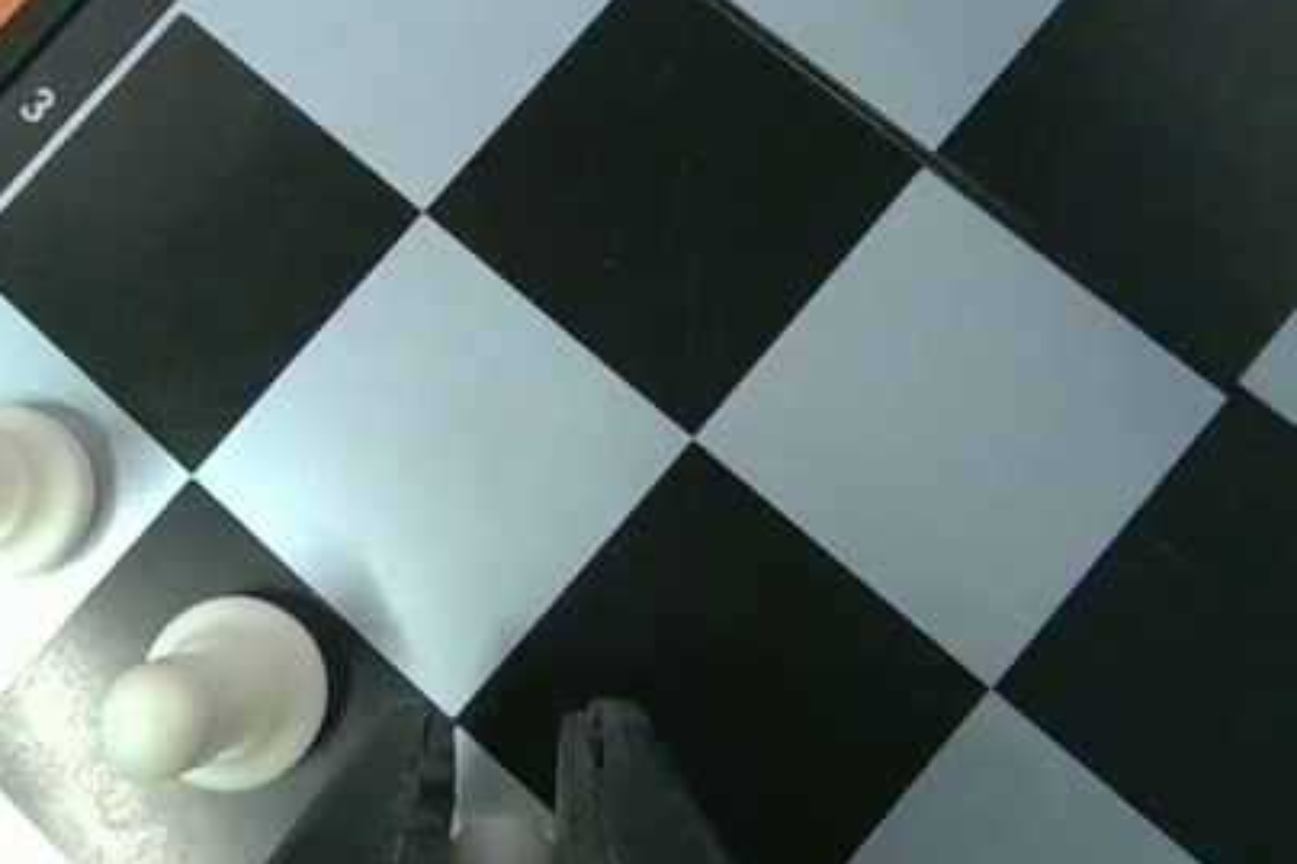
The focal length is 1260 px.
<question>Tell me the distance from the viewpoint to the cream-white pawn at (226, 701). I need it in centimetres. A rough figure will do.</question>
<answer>10 centimetres</answer>
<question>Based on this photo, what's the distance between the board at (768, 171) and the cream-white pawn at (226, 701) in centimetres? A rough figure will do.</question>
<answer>6 centimetres</answer>
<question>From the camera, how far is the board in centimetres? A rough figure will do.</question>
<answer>11 centimetres</answer>
